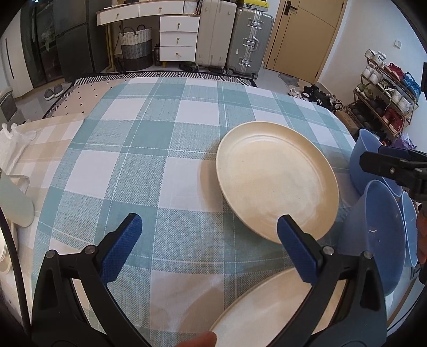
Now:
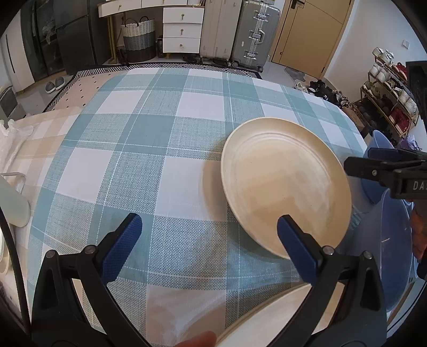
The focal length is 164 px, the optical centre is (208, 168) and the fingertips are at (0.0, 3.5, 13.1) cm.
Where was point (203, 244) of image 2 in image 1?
[202, 232]
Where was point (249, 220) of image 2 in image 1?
[245, 212]
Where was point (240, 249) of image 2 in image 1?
[235, 236]
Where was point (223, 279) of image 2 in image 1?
[221, 264]
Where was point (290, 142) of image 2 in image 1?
[280, 143]
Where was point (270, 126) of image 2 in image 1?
[261, 129]
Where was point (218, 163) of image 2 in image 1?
[214, 162]
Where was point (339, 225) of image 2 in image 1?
[327, 218]
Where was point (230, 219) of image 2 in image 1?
[225, 210]
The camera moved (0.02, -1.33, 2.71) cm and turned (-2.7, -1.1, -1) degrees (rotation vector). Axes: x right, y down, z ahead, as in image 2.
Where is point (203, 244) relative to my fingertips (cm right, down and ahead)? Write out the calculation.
In image 1: (202, 232)
Lens distortion: too large to triangulate
Depth ≈ 16.0 cm
Right of the camera ≈ -0.6 cm
Down from the camera ≈ 8.1 cm
Offset = (right, down, depth) - fingertips = (-0.6, 8.1, 16.0) - (0.0, 3.5, 13.1) = (-0.6, 4.6, 2.9) cm
Between the fingers? no
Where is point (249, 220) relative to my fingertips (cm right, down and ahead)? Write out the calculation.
In image 1: (245, 212)
Lens distortion: too large to triangulate
Depth ≈ 17.5 cm
Right of the camera ≈ 4.7 cm
Down from the camera ≈ 5.9 cm
Offset = (right, down, depth) - fingertips = (4.7, 5.9, 17.5) - (0.0, 3.5, 13.1) = (4.7, 2.4, 4.4) cm
Between the fingers? no
